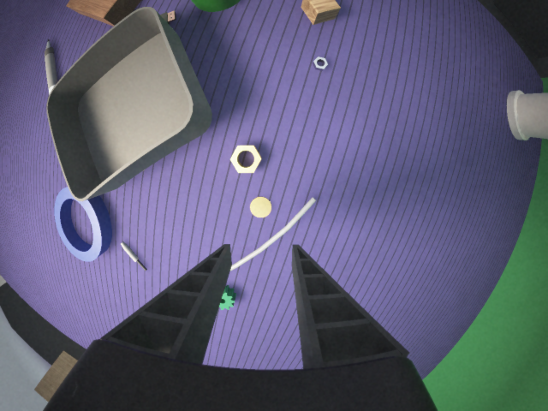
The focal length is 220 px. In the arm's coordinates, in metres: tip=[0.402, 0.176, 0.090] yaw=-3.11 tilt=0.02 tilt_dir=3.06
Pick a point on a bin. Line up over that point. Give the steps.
Bin: pixel (125, 105)
Going straight down, the gripper lands at: (264, 218)
Error right in the image ≈ -0.160 m
Error up in the image ≈ 0.135 m
Image right, in the arm's axes = (cos(yaw), sin(yaw)) = (cos(-3.11), sin(-3.11)) = (-1.000, -0.032)
Image up, in the arm's axes = (-sin(yaw), cos(yaw)) = (0.032, -1.000)
Move = error right * image right + error up * image up = -0.160 * (-1.000, -0.032) + 0.135 * (0.032, -1.000) = (0.164, -0.130) m
New position = tip + move = (0.402, 0.176) + (0.164, -0.130) = (0.566, 0.046) m
Length of the move = sqrt(0.164^2 + (-0.130)^2) = 0.209 m
Lined up already (within 0.02 m)? 0.209 >= 0.02, so no
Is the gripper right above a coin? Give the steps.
Coin: pixel (260, 206)
Going straight down, the gripper lands at: (264, 218)
Error right in the image ≈ -0.004 m
Error up in the image ≈ 0.014 m
Image right, in the arm's axes = (cos(yaw), sin(yaw)) = (cos(-3.11), sin(-3.11)) = (-1.000, -0.032)
Image up, in the arm's axes = (-sin(yaw), cos(yaw)) = (0.032, -1.000)
Move = error right * image right + error up * image up = -0.004 * (-1.000, -0.032) + 0.014 * (0.032, -1.000) = (0.004, -0.014) m
New position = tip + move = (0.402, 0.176) + (0.004, -0.014) = (0.406, 0.162) m
Length of the move = sqrt(0.004^2 + (-0.014)^2) = 0.015 m
Lined up (within 0.02 m)? 0.015 < 0.02, so yes
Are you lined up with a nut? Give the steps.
Nut: pixel (236, 158)
Going straight down, the gripper lands at: (264, 218)
Error right in the image ≈ -0.025 m
Error up in the image ≈ 0.065 m
Image right, in the arm's axes = (cos(yaw), sin(yaw)) = (cos(-3.11), sin(-3.11)) = (-1.000, -0.032)
Image up, in the arm's axes = (-sin(yaw), cos(yaw)) = (0.032, -1.000)
Move = error right * image right + error up * image up = -0.025 * (-1.000, -0.032) + 0.065 * (0.032, -1.000) = (0.027, -0.064) m
New position = tip + move = (0.402, 0.176) + (0.027, -0.064) = (0.429, 0.112) m
Length of the move = sqrt(0.027^2 + (-0.064)^2) = 0.069 m
Lined up (within 0.02 m)? 0.069 >= 0.02, so no
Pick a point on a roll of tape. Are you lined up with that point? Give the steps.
Roll of tape: pixel (70, 233)
Going straight down, the gripper lands at: (264, 218)
Error right in the image ≈ -0.291 m
Error up in the image ≈ -0.023 m
Image right, in the arm's axes = (cos(yaw), sin(yaw)) = (cos(-3.11), sin(-3.11)) = (-1.000, -0.032)
Image up, in the arm's axes = (-sin(yaw), cos(yaw)) = (0.032, -1.000)
Move = error right * image right + error up * image up = -0.291 * (-1.000, -0.032) + (-0.023) * (0.032, -1.000) = (0.290, 0.032) m
New position = tip + move = (0.402, 0.176) + (0.290, 0.032) = (0.692, 0.208) m
Length of the move = sqrt(0.290^2 + 0.032^2) = 0.292 m
Lined up (within 0.02 m)? 0.292 >= 0.02, so no
